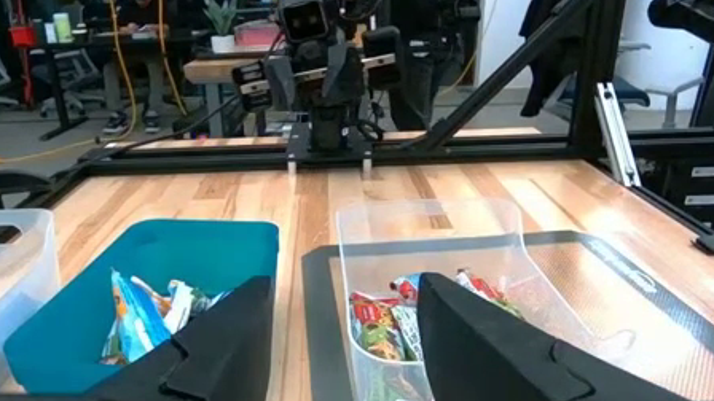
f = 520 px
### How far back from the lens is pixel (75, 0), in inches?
Estimated at 134.1 in.

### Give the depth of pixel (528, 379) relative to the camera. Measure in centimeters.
The depth is 6.5 cm.

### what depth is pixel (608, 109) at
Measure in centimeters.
73.1 cm or so.

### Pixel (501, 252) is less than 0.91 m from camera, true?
yes

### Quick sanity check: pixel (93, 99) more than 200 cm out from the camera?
yes

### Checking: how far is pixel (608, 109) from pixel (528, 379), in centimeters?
About 74.9 cm.

